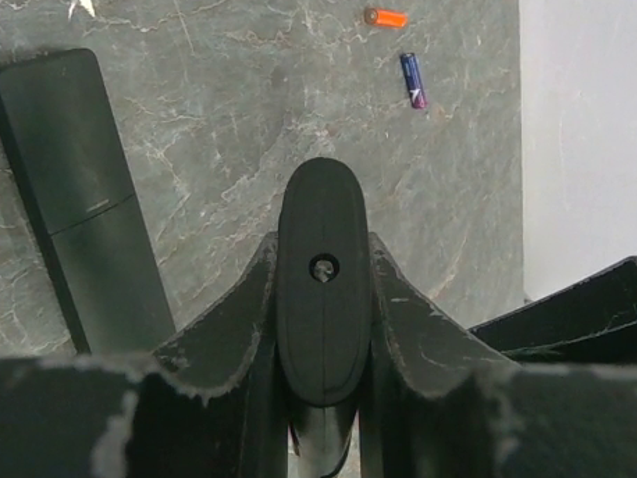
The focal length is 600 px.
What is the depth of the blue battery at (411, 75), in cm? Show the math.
True size ≈ 4.4 cm
Edges: (407, 54), (420, 109)
Size in pixels = √((420 - 407)² + (109 - 54)²) = 57 px
Distance from the camera = focal length · true size / size in pixels = 600 · 4.4 / 57 = 46.3 cm
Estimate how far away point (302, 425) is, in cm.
9.4
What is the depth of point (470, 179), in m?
0.573
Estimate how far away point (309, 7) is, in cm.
33.8
